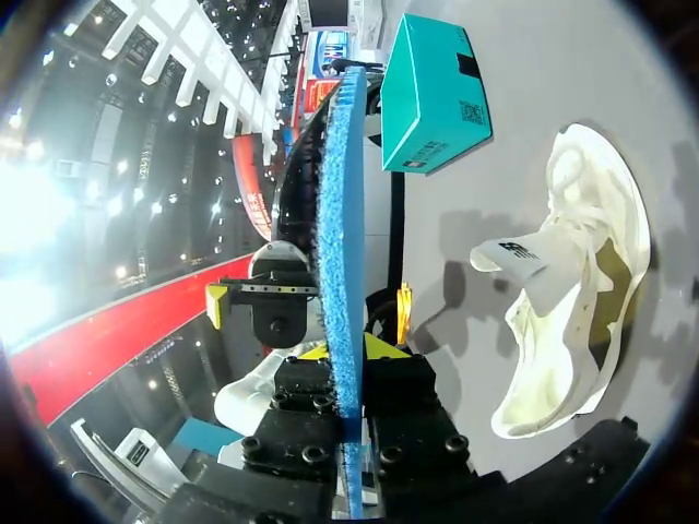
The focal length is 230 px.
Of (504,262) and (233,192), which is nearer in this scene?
(504,262)

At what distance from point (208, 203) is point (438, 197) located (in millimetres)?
5966

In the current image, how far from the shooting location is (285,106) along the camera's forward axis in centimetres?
595.8

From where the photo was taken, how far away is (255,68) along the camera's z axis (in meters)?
5.44

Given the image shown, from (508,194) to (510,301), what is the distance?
0.17m

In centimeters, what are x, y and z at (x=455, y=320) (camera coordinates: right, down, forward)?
(22.9, 15.6, 47.1)

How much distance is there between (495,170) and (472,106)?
0.393 ft

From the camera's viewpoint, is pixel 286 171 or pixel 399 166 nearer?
pixel 399 166

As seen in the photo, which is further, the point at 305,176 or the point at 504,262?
the point at 305,176

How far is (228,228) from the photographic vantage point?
561.8cm

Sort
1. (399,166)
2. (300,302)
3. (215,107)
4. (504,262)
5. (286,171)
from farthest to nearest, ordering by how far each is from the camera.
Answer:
(215,107) → (286,171) → (399,166) → (300,302) → (504,262)

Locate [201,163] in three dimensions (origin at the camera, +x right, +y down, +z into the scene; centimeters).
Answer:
(-384.3, -221.5, 460.7)

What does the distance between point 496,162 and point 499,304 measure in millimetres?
236

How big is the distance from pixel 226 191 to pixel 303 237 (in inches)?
166.46

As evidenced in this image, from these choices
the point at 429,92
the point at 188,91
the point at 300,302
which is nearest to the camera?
the point at 300,302

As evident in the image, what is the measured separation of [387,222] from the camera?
2.62 meters

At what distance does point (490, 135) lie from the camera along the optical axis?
0.32 metres

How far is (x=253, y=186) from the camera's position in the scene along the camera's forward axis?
517.6 centimetres

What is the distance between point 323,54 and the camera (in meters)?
5.64

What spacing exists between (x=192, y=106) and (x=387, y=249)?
5.84 m

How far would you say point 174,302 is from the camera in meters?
3.85

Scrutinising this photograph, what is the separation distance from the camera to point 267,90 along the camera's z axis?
5768 millimetres

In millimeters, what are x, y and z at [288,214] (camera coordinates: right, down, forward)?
(-778, -437, 2660)
